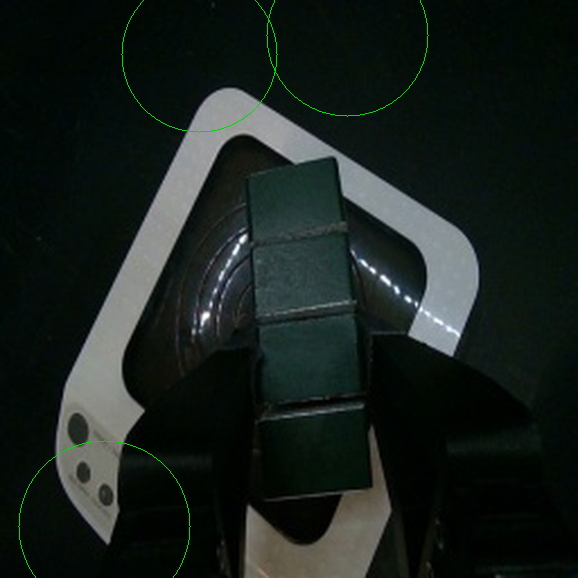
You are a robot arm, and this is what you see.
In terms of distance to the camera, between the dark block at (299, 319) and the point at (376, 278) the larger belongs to the point at (376, 278).
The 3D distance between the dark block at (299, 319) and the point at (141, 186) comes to 13.4 centimeters.
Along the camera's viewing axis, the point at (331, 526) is 15.1 centimeters out.
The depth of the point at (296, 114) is 19.5 centimeters.
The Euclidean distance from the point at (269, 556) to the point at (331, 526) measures 2.8 centimeters.
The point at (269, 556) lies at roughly 15.3 centimeters from the camera.
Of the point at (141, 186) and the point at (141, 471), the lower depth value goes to the point at (141, 471).
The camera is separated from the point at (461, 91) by 18.4 centimeters.
